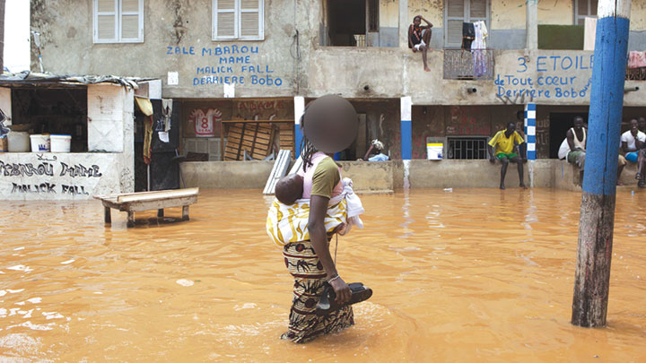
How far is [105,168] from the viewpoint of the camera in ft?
40.3

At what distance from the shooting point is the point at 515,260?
16.8ft

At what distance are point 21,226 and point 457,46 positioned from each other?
14.0 m

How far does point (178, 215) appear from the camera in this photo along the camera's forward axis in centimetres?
896

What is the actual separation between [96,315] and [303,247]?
165cm

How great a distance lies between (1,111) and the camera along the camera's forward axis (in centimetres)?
1267

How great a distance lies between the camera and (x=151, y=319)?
352 centimetres

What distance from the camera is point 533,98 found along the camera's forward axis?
16.2m

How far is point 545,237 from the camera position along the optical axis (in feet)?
20.8

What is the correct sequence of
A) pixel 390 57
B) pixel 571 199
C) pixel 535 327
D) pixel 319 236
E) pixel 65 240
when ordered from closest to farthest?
1. pixel 319 236
2. pixel 535 327
3. pixel 65 240
4. pixel 571 199
5. pixel 390 57

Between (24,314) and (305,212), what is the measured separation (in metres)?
2.17

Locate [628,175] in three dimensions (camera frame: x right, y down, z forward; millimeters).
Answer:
(7335, -151, 12977)

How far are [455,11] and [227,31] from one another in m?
7.32

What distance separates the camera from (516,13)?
17.4 meters

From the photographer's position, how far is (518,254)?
212 inches

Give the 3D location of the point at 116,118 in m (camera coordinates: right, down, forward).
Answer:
(-4.87, -1.48, 12.73)

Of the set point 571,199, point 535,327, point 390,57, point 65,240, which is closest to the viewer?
point 535,327

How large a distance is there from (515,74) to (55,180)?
1282 centimetres

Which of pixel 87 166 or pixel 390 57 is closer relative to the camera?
pixel 87 166

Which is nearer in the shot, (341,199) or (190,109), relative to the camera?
(341,199)

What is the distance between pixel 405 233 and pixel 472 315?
3258mm

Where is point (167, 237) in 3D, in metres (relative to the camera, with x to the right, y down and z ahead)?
(-1.93, 0.70, 6.71)

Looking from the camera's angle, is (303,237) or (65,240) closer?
(303,237)
